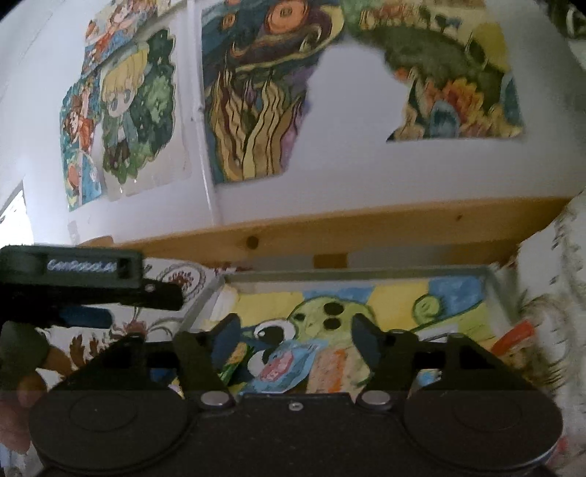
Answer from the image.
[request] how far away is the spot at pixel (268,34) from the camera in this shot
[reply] ~0.350 meters
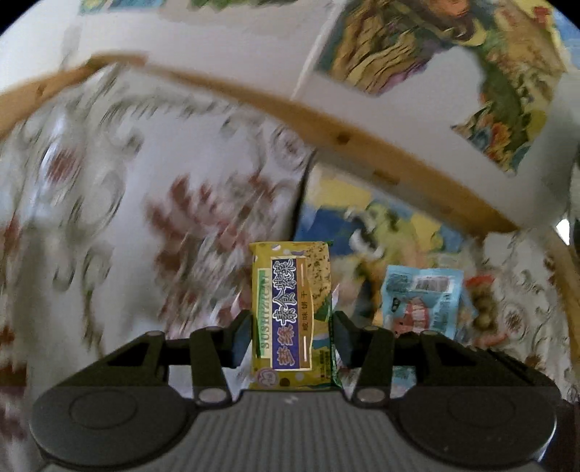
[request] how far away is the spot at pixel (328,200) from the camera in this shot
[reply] ~0.393 meters
